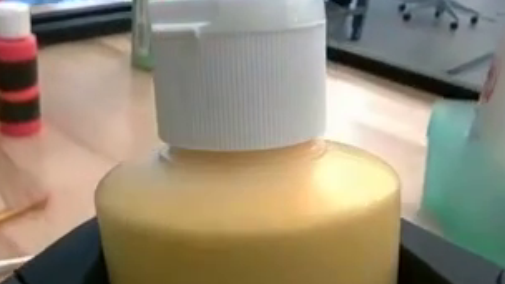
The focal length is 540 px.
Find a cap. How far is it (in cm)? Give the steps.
Position in the image: (240, 42)
Edges: (155, 78), (324, 65)
Apparent size = √((324 - 155)² + (78 - 65)²) = 169 px
Physical size ≈ 2.5 cm
Distance from the camera = focal length × physical size / apparent size = 540 × 2.5 / 169 = 8.0 cm
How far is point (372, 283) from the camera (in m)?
0.07
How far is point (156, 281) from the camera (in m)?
0.07
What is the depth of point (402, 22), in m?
4.53
